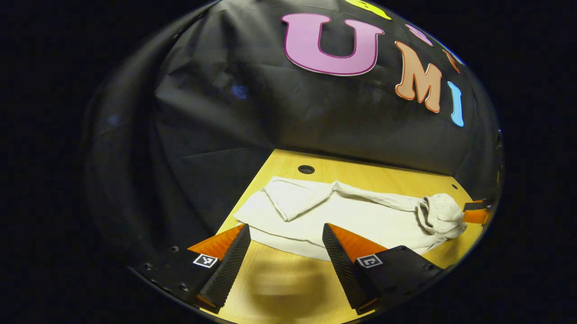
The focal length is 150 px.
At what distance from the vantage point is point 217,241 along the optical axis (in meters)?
0.095
